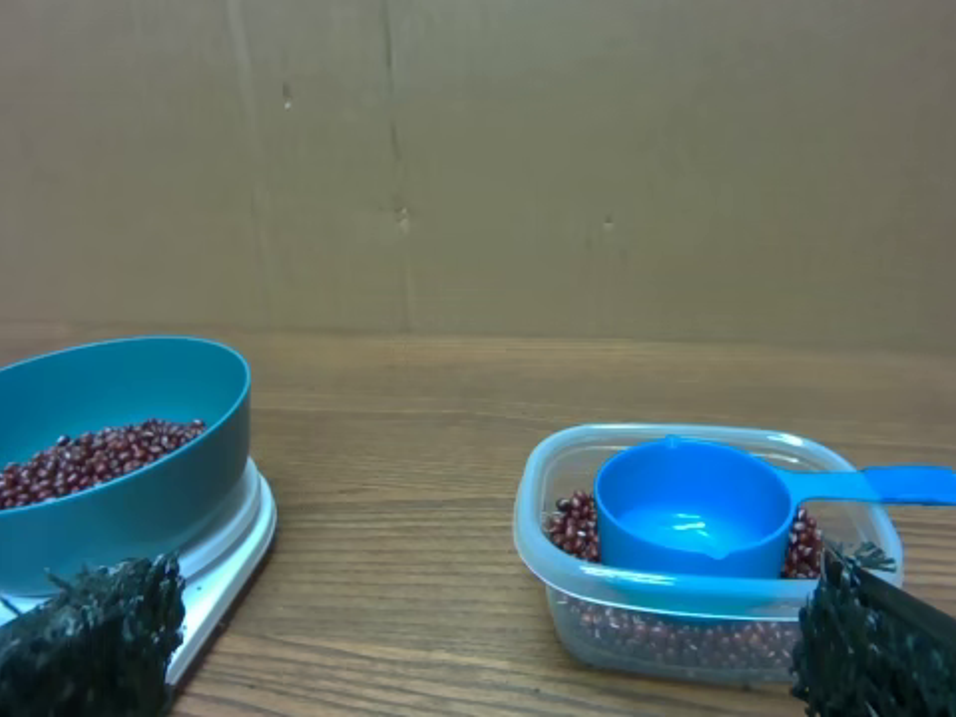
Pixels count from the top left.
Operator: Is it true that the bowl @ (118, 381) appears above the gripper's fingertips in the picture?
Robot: yes
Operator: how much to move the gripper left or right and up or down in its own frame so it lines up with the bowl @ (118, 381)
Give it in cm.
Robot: 23.6 left, 10.6 down
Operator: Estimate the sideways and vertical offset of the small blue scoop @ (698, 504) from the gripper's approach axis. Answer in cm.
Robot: 9.7 right, 13.1 down
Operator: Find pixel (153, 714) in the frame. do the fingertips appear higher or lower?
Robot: higher
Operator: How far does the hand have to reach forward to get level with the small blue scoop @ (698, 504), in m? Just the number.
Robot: 0.192
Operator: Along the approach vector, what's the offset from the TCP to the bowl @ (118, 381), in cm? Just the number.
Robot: 27.7
